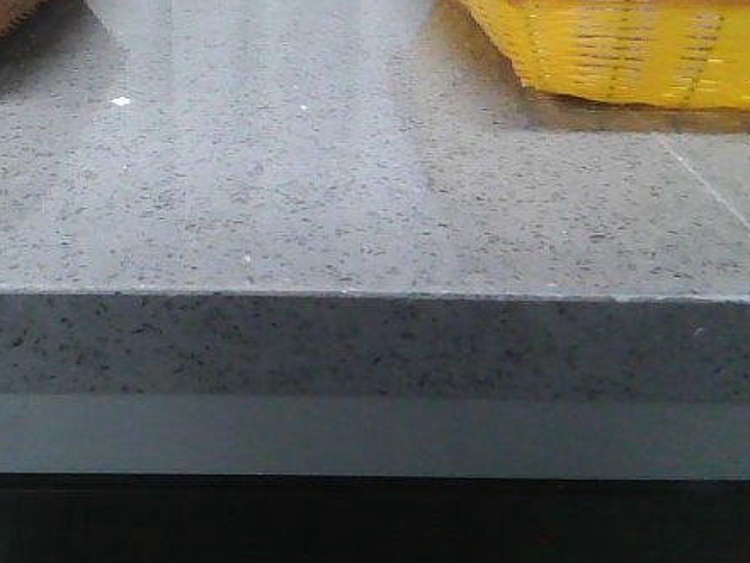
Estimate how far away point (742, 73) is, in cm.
35.2
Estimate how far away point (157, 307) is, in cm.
25.2
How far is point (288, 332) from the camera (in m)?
0.255
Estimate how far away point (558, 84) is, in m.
0.369
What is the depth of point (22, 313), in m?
0.254
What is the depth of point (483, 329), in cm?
25.3
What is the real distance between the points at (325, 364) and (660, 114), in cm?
21.8
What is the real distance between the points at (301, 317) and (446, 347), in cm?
4.6
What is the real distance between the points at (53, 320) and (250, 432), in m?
0.086
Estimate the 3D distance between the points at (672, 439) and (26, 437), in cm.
22.8
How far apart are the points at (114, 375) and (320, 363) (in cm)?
6.5
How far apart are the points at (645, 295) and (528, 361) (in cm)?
4.0
